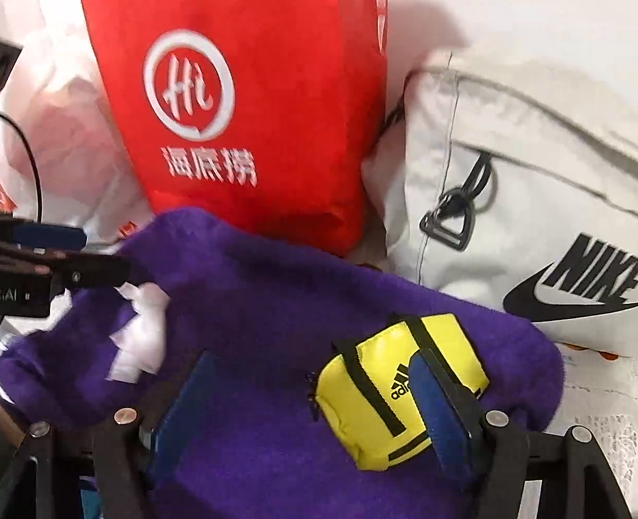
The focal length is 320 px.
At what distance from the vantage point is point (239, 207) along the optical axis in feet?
0.824

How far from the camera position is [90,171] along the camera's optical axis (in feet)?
0.861

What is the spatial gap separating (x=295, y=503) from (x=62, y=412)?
6.64 inches

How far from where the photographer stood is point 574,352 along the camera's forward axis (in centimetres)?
19.8

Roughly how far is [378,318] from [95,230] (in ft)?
0.992

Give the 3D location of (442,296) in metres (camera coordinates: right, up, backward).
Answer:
(0.084, -0.025, -0.206)

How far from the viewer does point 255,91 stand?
177mm

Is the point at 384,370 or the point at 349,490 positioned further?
the point at 384,370

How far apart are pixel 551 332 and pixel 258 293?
0.748ft

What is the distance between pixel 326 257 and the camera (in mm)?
233

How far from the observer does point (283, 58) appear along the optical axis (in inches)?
6.17

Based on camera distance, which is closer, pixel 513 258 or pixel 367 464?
pixel 367 464

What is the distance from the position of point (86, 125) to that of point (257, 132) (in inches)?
8.50

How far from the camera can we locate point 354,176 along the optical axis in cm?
22.5

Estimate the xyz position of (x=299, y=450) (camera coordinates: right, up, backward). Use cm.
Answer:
(-1.1, -11.3, -16.6)

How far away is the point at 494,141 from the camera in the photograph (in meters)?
0.163

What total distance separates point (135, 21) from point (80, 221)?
21.7 centimetres

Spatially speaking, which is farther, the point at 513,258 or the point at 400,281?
the point at 400,281

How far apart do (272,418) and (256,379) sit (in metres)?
0.030

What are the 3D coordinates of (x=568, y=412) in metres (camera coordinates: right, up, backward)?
(0.188, -0.112, -0.165)

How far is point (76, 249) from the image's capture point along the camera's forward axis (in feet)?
0.596
